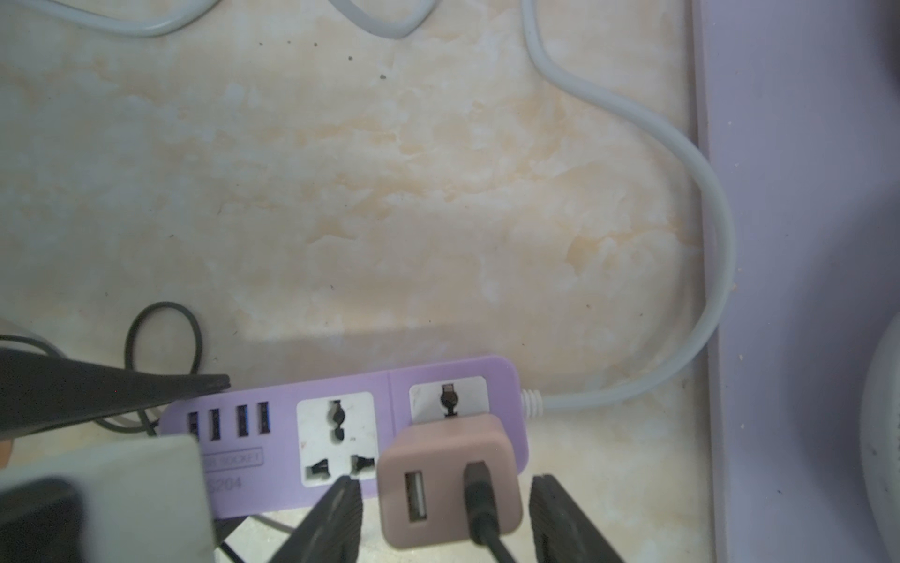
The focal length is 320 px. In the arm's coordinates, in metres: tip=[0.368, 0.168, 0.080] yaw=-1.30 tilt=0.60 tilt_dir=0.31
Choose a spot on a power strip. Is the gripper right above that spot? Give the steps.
Power strip: pixel (386, 404)
Going straight down, the gripper lands at: (447, 469)
Gap right in the picture: about -0.025 m
Gap up in the picture: about 0.011 m
Picture right, in the arm's axes = (cos(yaw), sin(yaw)) = (cos(-1.30), sin(-1.30)) = (0.267, -0.964)
Picture up, in the arm's axes = (-sin(yaw), cos(yaw)) = (0.964, 0.267)
Move = gap right * picture right + gap up * picture up = -0.025 * (0.267, -0.964) + 0.011 * (0.964, 0.267) = (0.004, 0.027) m
Goal = tip + move = (0.368, 0.168) + (0.004, 0.027) = (0.372, 0.195) m
Length of the move = sqrt(0.004^2 + 0.027^2) = 0.027 m
Lined up (within 0.02 m)? 0.027 >= 0.02, so no
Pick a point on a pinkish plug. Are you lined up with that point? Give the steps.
Pinkish plug: pixel (446, 445)
Going straight down, the gripper lands at: (447, 469)
Gap right in the picture: about 0.000 m
Gap up in the picture: about 0.006 m
Picture right, in the arm's axes = (cos(yaw), sin(yaw)) = (cos(-1.30), sin(-1.30)) = (0.267, -0.964)
Picture up, in the arm's axes = (-sin(yaw), cos(yaw)) = (0.964, 0.267)
Move = gap right * picture right + gap up * picture up = 0.000 * (0.267, -0.964) + 0.006 * (0.964, 0.267) = (0.006, 0.002) m
Goal = tip + move = (0.368, 0.168) + (0.006, 0.002) = (0.374, 0.170) m
Length of the move = sqrt(0.006^2 + 0.002^2) = 0.006 m
Lined up (within 0.02 m)? 0.006 < 0.02, so yes
